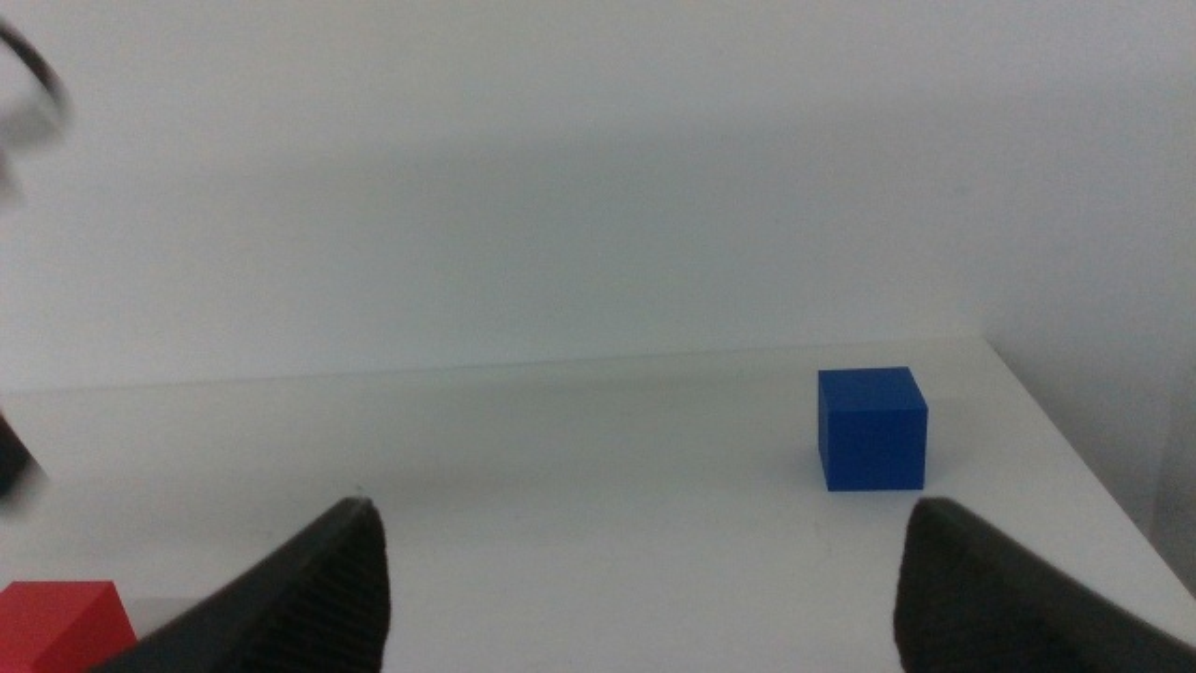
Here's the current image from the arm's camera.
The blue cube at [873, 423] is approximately 0.054 m in width.
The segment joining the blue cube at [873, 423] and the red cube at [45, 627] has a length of 0.386 m.
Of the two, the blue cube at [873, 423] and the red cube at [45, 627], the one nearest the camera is the red cube.
